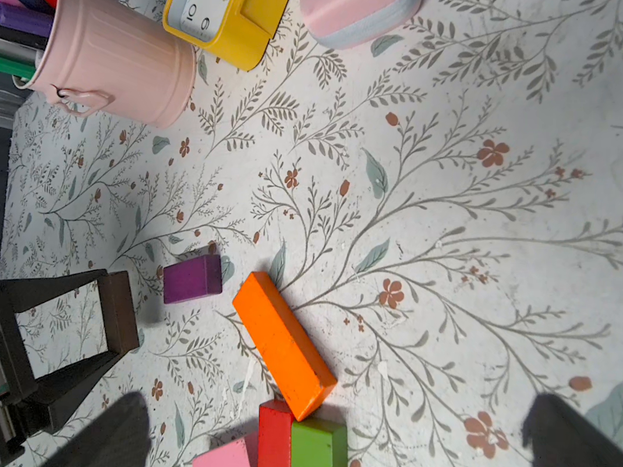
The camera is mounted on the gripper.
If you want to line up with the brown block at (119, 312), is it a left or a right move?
left
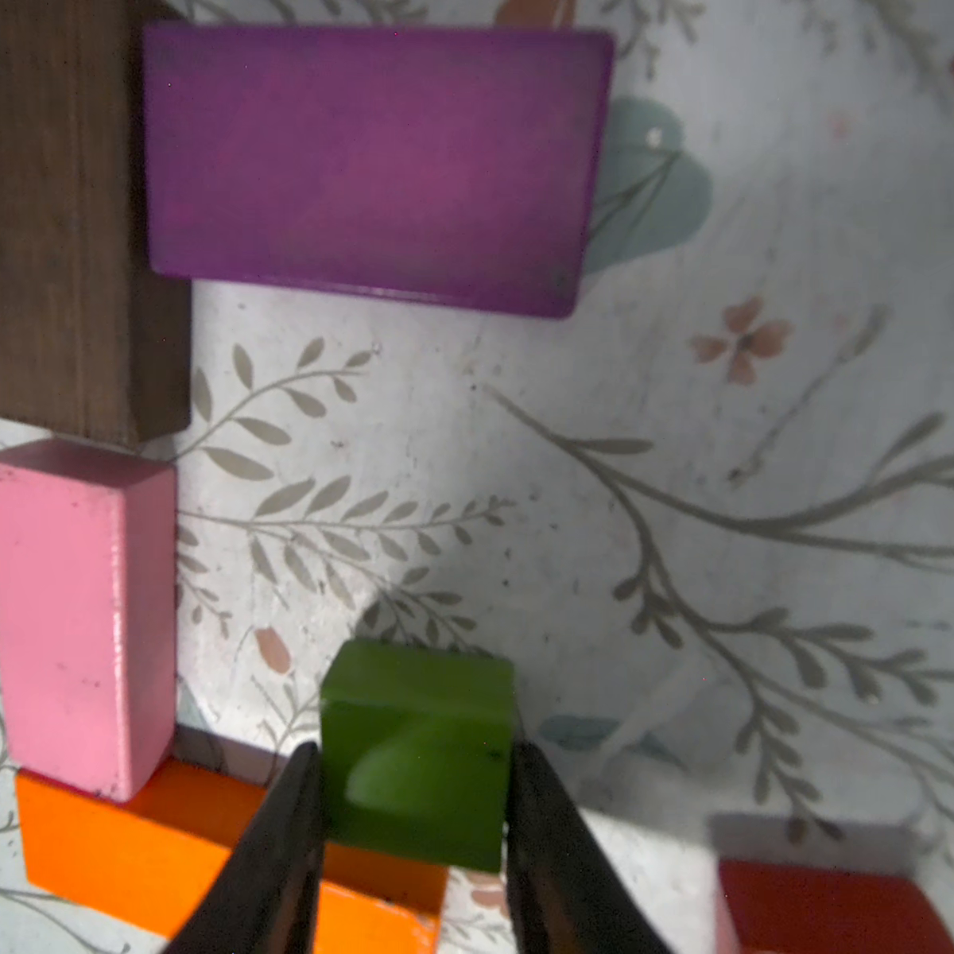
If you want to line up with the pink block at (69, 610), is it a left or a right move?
left
